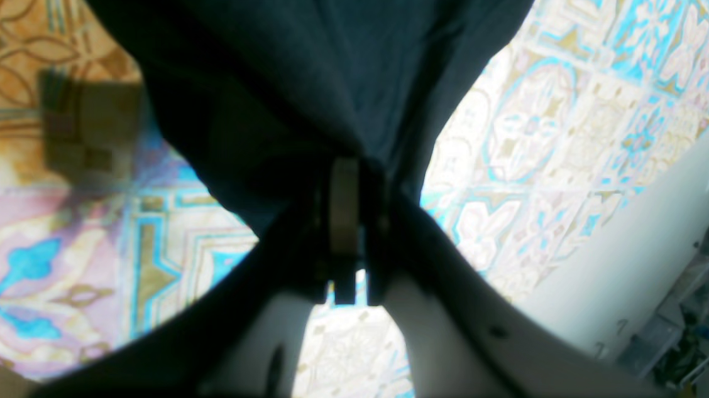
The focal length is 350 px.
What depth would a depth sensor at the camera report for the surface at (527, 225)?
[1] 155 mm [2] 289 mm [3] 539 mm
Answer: [2] 289 mm
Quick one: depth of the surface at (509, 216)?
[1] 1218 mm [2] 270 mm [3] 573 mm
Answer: [2] 270 mm
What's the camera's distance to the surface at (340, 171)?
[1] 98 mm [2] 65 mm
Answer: [1] 98 mm
